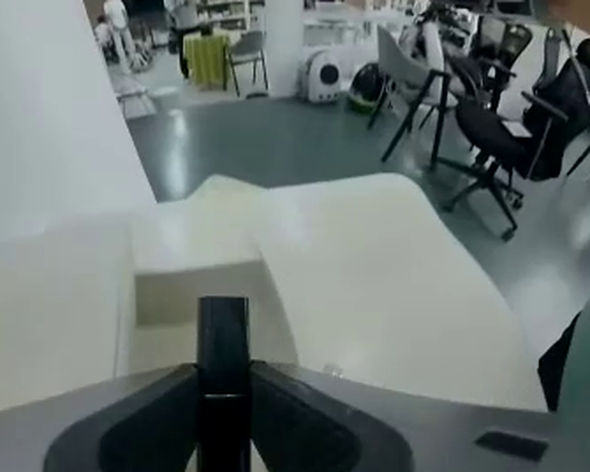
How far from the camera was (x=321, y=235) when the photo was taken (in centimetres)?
26.6

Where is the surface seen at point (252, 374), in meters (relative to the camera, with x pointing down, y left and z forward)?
(0.054, 0.014, 0.096)

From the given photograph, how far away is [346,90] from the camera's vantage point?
2.427 metres

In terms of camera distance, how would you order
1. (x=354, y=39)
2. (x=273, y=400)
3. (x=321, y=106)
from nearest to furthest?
(x=273, y=400)
(x=321, y=106)
(x=354, y=39)

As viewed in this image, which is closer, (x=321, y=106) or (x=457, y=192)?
(x=457, y=192)

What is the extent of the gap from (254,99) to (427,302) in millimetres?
2694

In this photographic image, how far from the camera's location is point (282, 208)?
0.285m

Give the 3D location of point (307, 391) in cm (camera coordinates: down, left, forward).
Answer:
(4.7, -0.6, 7.6)

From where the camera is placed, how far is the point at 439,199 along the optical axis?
159.7cm

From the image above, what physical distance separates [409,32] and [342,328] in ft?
5.957

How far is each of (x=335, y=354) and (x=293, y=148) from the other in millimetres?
1812

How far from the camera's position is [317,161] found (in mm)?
1773

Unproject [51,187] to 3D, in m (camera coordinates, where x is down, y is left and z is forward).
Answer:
(-0.064, 0.295, 0.237)

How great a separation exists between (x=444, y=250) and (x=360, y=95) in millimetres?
2271

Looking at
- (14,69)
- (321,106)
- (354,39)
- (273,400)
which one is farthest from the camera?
(354,39)

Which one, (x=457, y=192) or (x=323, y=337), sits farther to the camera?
(x=457, y=192)

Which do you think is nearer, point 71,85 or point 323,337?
point 323,337

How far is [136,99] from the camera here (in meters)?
2.336

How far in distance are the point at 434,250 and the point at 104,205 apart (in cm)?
50.4

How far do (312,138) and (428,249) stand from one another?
72.75 inches

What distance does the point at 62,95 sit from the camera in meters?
0.257

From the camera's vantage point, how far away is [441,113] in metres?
1.507

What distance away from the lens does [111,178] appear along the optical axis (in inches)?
17.17
